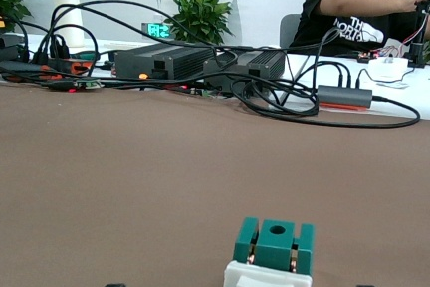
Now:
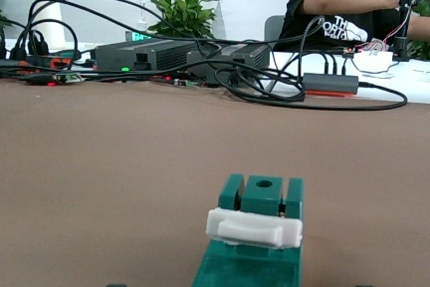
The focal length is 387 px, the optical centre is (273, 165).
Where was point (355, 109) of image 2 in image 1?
[368, 126]
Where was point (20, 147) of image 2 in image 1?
[45, 163]
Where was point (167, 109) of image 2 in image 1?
[184, 121]
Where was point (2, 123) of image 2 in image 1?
[27, 134]
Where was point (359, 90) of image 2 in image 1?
[373, 103]
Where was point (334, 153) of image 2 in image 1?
[345, 178]
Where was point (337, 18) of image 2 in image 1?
[354, 19]
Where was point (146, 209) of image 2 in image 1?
[164, 237]
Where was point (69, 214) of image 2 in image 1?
[92, 240]
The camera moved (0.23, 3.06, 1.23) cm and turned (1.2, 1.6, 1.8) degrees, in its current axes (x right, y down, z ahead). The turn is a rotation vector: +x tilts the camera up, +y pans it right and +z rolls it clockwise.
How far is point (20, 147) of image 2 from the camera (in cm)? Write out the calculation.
Match in image 1: (45, 163)
Lens distortion: small
With the camera's turn undone = (45, 163) rotated by (-1.2, -1.6, -1.8) degrees = (30, 179)
Disparity in y = 179 − 147 = 32 px
Pixels from centre = 179 − 165 = 14 px
Depth = (focal length × move down − pixels from centre × move ahead) ÷ disparity = (387 × 3.06 − 14 × 1.23) ÷ 32 = (1184.22 − 17.22) ÷ 32 = 1167 ÷ 32 = 36.5 cm
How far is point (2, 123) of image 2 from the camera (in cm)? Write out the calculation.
Match in image 1: (27, 134)
Lens distortion: small
With the camera's turn undone = (27, 134) rotated by (-1.2, -1.6, -1.8) degrees = (11, 150)
Disparity in y = 150 − 123 = 27 px
Pixels from centre = 150 − 165 = -15 px
Depth = (focal length × move down − pixels from centre × move ahead) ÷ disparity = (387 × 3.06 − (-15) × 1.23) ÷ 27 = (1184.22 − (-18.45)) ÷ 27 = 1202.67 ÷ 27 = 44.5 cm
